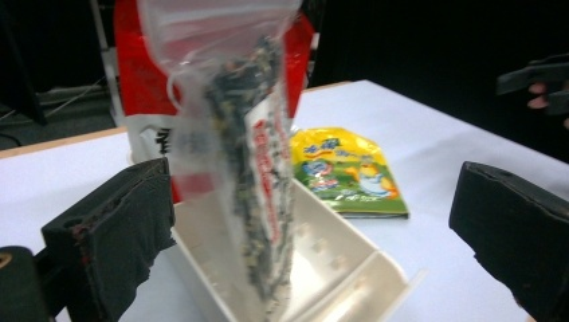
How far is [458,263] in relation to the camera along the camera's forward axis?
0.315m

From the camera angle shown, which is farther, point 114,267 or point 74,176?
point 74,176

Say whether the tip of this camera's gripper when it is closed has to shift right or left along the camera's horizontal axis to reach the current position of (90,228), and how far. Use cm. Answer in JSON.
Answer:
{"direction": "left", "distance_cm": 4.7}

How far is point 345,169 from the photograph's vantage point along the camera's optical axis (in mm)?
392

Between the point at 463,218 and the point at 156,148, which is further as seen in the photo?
the point at 156,148

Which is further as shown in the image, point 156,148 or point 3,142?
point 3,142

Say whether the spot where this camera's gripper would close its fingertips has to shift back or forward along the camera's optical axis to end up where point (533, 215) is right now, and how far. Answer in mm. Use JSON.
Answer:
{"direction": "back", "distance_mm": 48}

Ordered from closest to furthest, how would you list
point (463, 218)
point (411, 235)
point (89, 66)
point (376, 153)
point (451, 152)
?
point (463, 218), point (411, 235), point (376, 153), point (451, 152), point (89, 66)

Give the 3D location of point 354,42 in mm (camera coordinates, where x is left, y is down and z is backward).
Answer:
(-336, -570, -1388)

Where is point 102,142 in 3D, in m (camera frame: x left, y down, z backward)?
(0.262, -0.027, -0.418)

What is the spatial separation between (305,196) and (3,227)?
298 millimetres

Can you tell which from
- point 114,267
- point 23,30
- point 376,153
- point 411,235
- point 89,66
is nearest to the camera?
point 114,267

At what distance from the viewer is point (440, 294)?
0.924 ft

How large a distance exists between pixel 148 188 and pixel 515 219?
9.1 cm

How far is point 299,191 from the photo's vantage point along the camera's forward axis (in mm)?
311

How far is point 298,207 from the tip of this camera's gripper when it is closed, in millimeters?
207

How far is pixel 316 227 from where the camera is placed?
30.0 cm

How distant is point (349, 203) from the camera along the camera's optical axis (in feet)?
1.136

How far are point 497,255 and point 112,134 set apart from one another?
50.4 centimetres

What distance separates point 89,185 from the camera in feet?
1.120

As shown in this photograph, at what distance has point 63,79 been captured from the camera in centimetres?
174.6

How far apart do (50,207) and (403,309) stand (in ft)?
1.218

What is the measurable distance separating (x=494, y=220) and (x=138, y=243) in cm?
9.0

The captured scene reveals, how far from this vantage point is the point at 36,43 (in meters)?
1.587

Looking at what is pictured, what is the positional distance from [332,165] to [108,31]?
5.068ft

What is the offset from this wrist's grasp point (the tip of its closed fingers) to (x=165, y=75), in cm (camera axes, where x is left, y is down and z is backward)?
(10.1, -7.4, -11.1)

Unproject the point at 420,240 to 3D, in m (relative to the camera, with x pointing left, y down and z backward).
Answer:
(-0.157, 0.092, -0.334)
